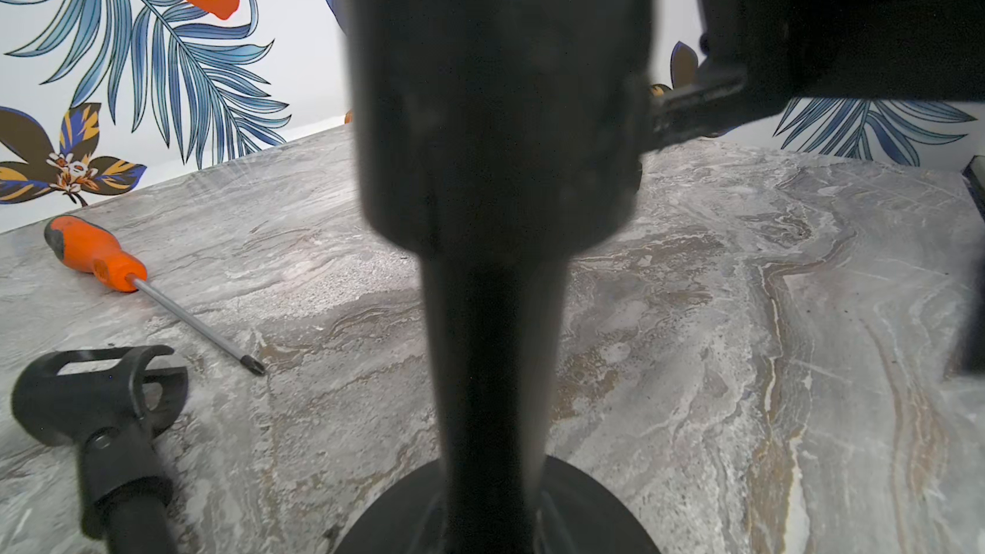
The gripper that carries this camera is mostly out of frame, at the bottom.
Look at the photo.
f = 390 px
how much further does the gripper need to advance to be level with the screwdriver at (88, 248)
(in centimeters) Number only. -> 18.9
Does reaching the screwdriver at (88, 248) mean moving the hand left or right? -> left
